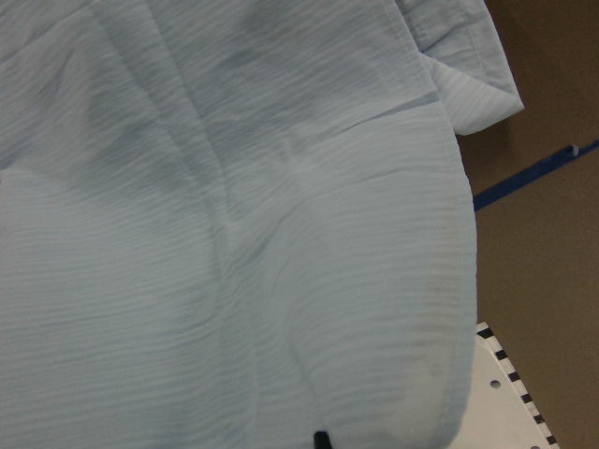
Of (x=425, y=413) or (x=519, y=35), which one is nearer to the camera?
(x=425, y=413)

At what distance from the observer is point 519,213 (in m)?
0.286

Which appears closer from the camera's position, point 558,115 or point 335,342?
point 335,342

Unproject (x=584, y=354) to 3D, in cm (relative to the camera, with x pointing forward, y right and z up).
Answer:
(29.8, 19.6, -9.1)

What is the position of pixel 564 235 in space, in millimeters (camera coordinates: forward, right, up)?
(284, 174, -8)

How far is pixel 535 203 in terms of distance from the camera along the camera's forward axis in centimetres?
28.3

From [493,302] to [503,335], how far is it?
2.5cm

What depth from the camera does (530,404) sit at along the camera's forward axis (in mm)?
312

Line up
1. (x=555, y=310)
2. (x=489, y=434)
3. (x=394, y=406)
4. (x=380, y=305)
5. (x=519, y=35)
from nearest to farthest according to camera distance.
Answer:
(x=394, y=406), (x=380, y=305), (x=519, y=35), (x=555, y=310), (x=489, y=434)

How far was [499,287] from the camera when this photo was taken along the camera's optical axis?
0.300 metres

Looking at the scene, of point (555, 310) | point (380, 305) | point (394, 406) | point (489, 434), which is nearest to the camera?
point (394, 406)

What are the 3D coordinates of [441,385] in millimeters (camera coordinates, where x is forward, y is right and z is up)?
(177, 58, -67)

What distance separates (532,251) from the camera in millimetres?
291

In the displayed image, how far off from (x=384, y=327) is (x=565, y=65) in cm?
20.5

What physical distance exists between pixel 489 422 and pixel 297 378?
19.6 cm

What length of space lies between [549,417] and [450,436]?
195mm

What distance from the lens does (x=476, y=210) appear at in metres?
0.290

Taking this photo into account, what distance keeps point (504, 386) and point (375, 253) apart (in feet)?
0.600

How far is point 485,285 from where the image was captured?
0.301 m

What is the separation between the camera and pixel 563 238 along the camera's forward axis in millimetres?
284

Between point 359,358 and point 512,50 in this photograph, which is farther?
point 512,50

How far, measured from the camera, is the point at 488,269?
299mm

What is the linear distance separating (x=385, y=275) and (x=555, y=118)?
16.7cm
